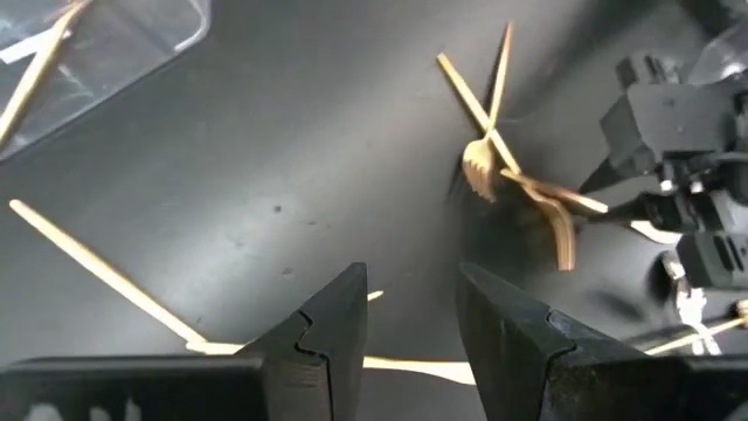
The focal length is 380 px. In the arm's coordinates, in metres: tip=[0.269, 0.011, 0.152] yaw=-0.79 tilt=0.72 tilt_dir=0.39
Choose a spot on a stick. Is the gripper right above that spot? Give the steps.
Stick: pixel (97, 267)
Spot straight below the gripper: (320, 310)
Error right in the picture ≈ -0.134 m
Error up in the picture ≈ 0.023 m
Picture right, in the arm's axes = (cos(yaw), sin(yaw)) = (cos(-0.79), sin(-0.79)) = (0.704, -0.710)
Picture up, in the arm's axes = (-sin(yaw), cos(yaw)) = (0.710, 0.704)
Move = error right * picture right + error up * picture up = -0.134 * (0.704, -0.710) + 0.023 * (0.710, 0.704) = (-0.078, 0.111) m
New position = tip + move = (0.269, 0.011) + (-0.078, 0.111) = (0.191, 0.122) m
Length of the move = sqrt((-0.078)^2 + 0.111^2) = 0.136 m
Lined up (within 0.02 m)? 0.136 >= 0.02, so no
